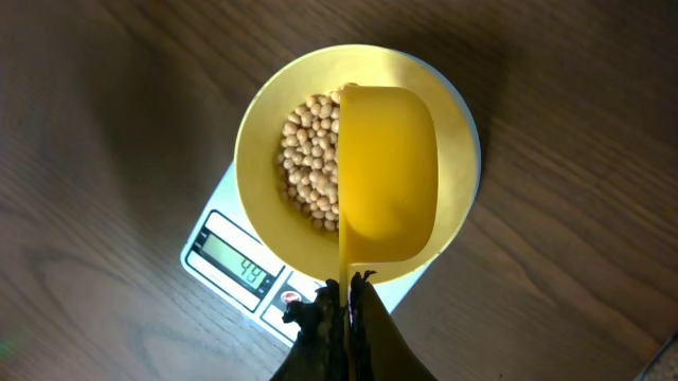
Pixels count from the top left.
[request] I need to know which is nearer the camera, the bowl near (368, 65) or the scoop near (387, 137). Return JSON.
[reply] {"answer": "scoop"}
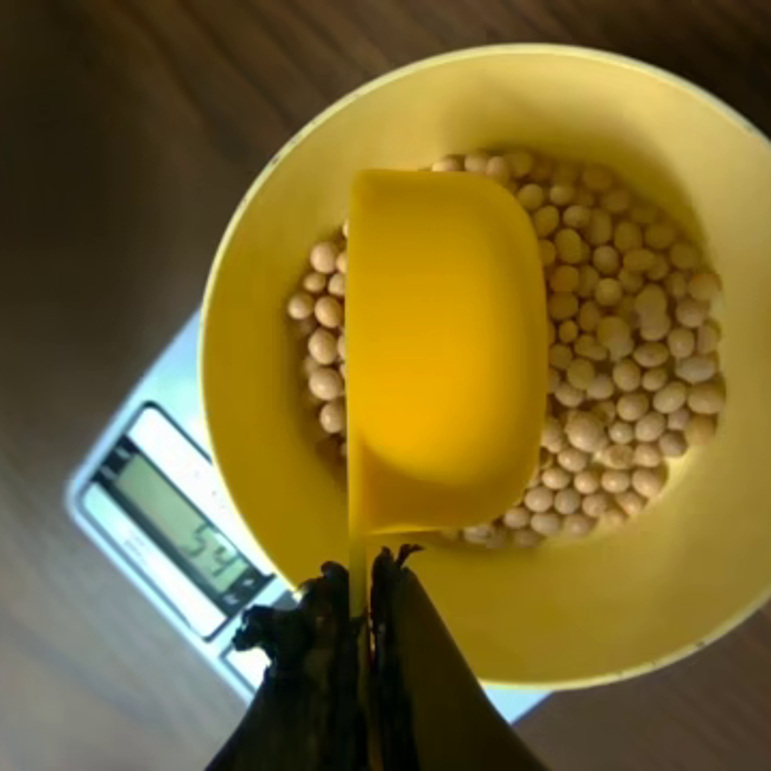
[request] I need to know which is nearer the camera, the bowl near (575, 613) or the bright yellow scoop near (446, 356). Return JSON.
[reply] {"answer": "bright yellow scoop"}
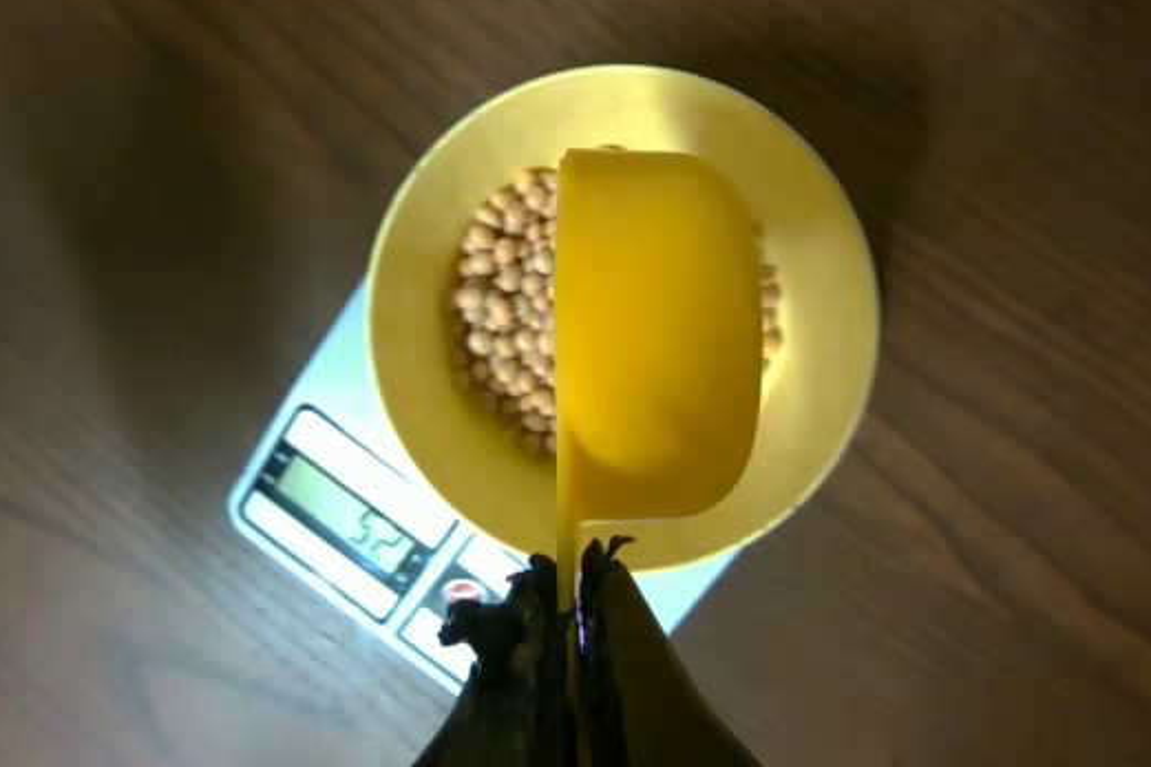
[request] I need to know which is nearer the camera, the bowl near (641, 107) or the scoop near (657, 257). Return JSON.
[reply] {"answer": "scoop"}
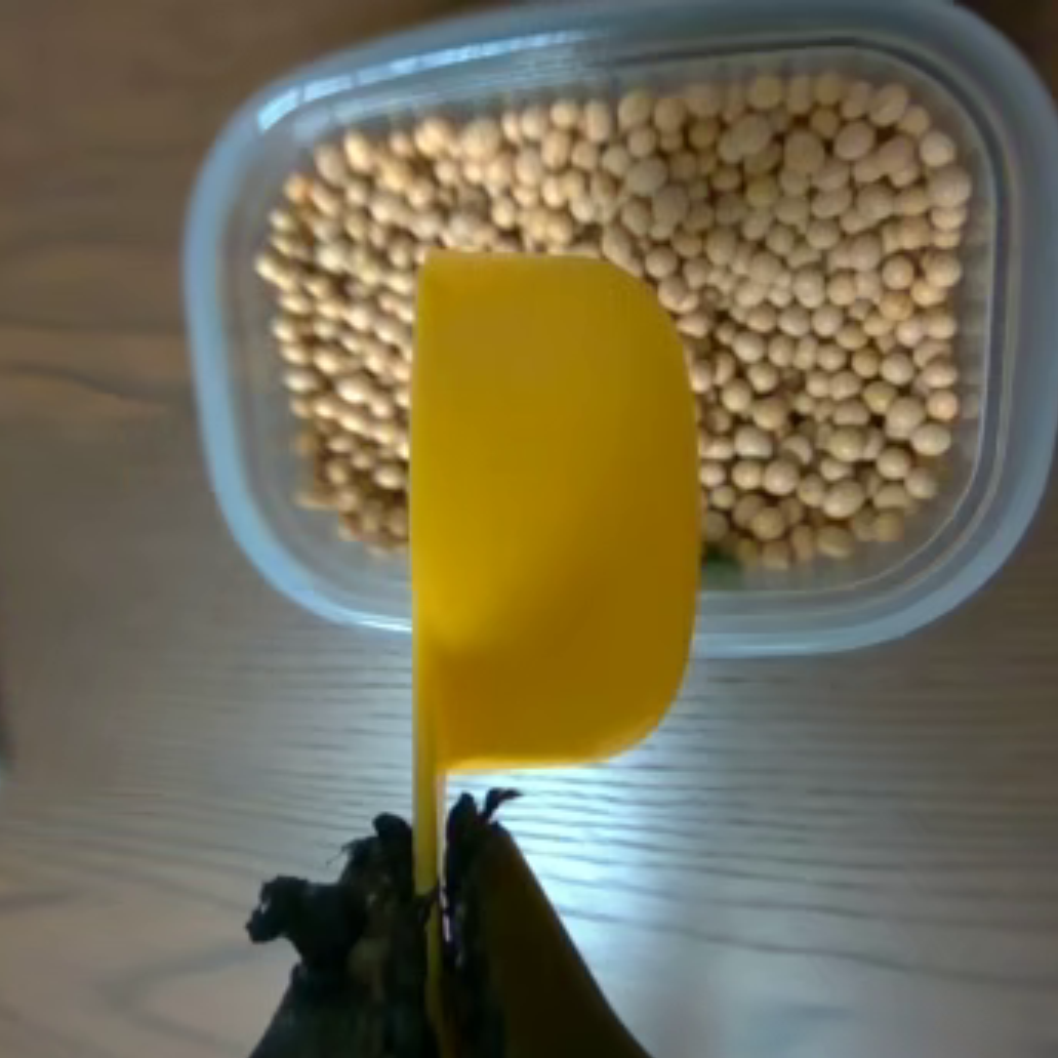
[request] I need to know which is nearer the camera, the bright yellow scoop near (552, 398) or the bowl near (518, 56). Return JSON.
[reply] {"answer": "bright yellow scoop"}
